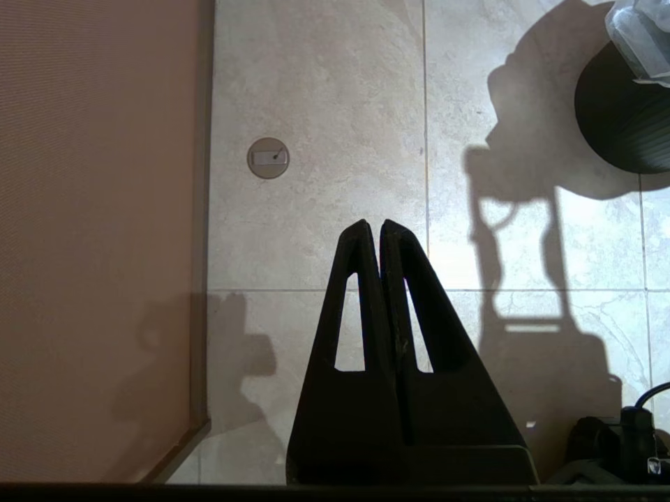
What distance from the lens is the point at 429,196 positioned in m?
0.64

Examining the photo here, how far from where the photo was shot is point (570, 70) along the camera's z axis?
26.33 inches

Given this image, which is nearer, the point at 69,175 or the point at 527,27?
the point at 69,175

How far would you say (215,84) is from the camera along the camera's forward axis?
64.5 cm

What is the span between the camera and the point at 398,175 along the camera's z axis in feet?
2.11

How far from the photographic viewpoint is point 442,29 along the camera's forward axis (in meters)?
0.67

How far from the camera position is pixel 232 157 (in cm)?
63.5

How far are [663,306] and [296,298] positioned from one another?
0.51 m

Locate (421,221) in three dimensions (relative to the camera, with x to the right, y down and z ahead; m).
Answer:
(0.118, -0.042, 0.638)

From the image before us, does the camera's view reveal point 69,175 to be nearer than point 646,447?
Yes

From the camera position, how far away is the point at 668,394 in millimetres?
621

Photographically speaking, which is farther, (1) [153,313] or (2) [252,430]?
(2) [252,430]

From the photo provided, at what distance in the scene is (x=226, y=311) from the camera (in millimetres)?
616

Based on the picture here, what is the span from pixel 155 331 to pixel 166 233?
0.10 m

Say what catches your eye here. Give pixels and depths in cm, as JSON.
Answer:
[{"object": "bin", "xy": [648, 132], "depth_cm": 54.4}]

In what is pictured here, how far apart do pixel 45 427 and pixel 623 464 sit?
484mm

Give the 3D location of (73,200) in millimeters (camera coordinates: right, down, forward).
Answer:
(-191, -37, 329)

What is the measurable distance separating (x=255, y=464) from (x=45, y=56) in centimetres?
51.9
